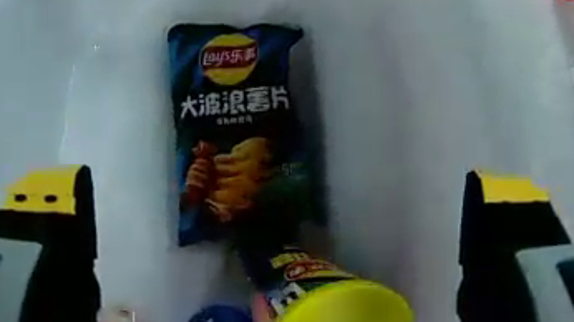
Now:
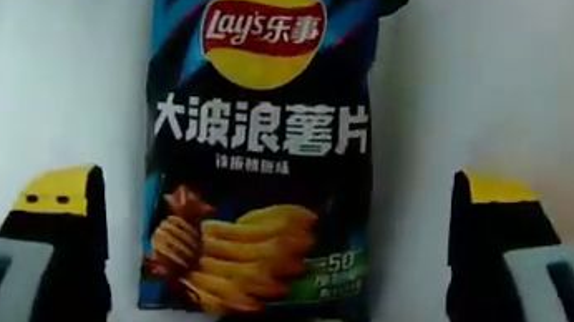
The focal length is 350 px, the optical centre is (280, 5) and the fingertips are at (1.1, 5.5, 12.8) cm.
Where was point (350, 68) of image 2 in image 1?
[274, 68]
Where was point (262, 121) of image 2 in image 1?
[235, 98]
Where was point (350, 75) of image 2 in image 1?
[275, 71]
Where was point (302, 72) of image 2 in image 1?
[250, 73]
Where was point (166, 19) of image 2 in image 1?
[179, 60]
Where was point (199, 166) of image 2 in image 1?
[208, 128]
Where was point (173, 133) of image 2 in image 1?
[192, 114]
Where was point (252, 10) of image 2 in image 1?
[223, 49]
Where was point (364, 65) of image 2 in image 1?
[281, 66]
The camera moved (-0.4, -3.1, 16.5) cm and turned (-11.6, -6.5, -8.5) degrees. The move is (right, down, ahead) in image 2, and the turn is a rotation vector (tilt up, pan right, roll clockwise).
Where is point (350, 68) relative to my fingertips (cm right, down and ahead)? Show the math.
Match in image 1: (274, 68)
Lens distortion: small
Without the rotation = (274, 68) rotated by (11.6, 6.5, 8.5) degrees = (310, -2)
Disparity in y = -2 - 68 = -70 px
Pixels from centre = -2 - 5 = -7 px
Depth = (focal length · move down - pixels from centre · move ahead) / disparity = (350 · (-3.1) - (-7) · 16.5) / (-70) = (-1085 - (-115.5)) / (-70) = -969.5 / (-70) = 13.8 cm
Right of the camera = (x - centre x) · depth / focal length = (350 - 280) · 13.8 / 350 = 2.8 cm
Down from the camera = (y - centre y) · depth / focal length = (68 - 5) · 13.8 / 350 = 2.5 cm
From the fingertips = (right, down, depth) - fingertips = (2.8, 2.5, 13.8) - (1.1, 5.5, 12.8) = (1.7, -3.0, 1.0) cm
Would the fingertips close on that exact spot? no
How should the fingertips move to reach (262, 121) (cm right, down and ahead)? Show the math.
Match in image 1: (235, 98)
Lens distortion: small
Without the rotation = (235, 98) rotated by (11.6, 6.5, 8.5) degrees = (268, 20)
Disparity in y = 20 - 121 = -101 px
Pixels from centre = 20 - 5 = 15 px
Depth = (focal length · move down - pixels from centre · move ahead) / disparity = (350 · (-3.1) - 15 · 16.5) / (-101) = (-1085 - 247.5) / (-101) = -1332.5 / (-101) = 13.2 cm
Right of the camera = (x - centre x) · depth / focal length = (262 - 280) · 13.2 / 350 = -0.7 cm
Down from the camera = (y - centre y) · depth / focal length = (121 - 5) · 13.2 / 350 = 4.4 cm
From the fingertips = (right, down, depth) - fingertips = (-0.7, 4.4, 13.2) - (1.1, 5.5, 12.8) = (-1.8, -1.1, 0.4) cm
Would the fingertips close on that exact spot? maybe
